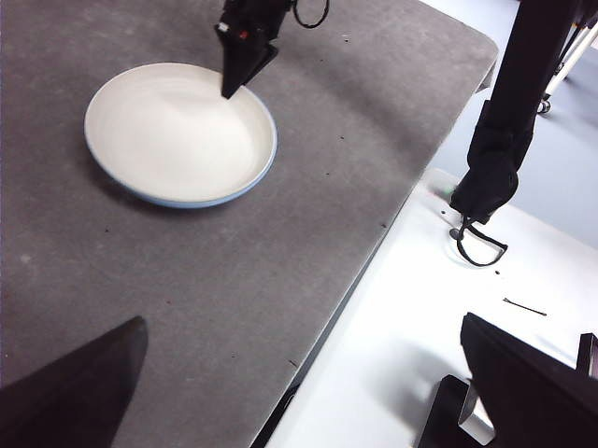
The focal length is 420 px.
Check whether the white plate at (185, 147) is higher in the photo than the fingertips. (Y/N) Y
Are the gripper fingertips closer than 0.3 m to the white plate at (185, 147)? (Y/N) N
